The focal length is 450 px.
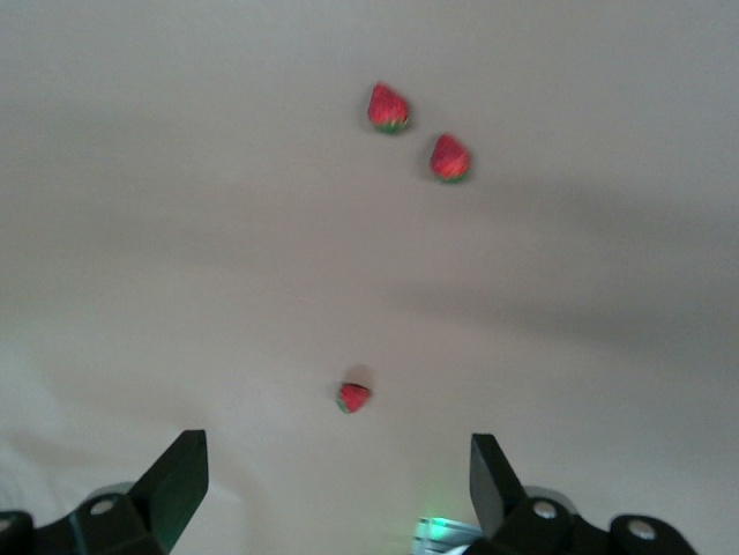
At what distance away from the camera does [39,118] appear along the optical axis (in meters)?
0.42

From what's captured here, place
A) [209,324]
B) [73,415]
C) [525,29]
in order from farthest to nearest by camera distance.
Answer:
[73,415], [209,324], [525,29]

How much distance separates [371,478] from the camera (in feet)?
1.85

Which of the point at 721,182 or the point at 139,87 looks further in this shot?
the point at 139,87

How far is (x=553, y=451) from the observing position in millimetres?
504

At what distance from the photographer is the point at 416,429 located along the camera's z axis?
1.707 ft

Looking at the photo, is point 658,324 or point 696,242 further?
point 658,324

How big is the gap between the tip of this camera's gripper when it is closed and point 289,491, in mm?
503

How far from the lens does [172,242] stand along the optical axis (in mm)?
456

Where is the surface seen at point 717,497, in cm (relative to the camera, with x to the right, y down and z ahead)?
(38.9, 24.6, 49.9)

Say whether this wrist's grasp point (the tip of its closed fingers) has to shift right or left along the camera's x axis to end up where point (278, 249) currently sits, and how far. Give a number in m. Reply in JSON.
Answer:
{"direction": "left", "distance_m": 0.082}

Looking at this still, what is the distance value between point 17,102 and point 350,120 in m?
0.32

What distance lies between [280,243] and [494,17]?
265 mm

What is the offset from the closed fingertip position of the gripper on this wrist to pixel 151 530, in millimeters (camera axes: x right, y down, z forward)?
(-46, 5, -50)

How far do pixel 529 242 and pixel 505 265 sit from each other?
30 millimetres

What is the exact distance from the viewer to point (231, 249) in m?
0.45

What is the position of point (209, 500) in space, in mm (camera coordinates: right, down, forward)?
(-232, 315, 632)

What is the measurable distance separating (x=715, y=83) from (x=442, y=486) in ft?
1.61

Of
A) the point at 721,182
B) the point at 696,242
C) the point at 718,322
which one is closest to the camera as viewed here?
the point at 721,182

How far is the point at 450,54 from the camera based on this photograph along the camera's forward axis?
0.35 meters

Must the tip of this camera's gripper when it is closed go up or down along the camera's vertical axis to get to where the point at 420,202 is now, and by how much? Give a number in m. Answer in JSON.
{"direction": "up", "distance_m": 0.128}

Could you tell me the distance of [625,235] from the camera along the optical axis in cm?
38.8

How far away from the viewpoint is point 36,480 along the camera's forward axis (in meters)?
0.68

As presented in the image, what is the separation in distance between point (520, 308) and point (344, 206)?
7.66 inches

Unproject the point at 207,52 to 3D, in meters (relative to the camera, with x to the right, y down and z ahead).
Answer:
(-0.138, -0.189, 0.371)

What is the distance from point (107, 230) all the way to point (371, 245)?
276 mm

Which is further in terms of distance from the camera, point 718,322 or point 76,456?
point 76,456
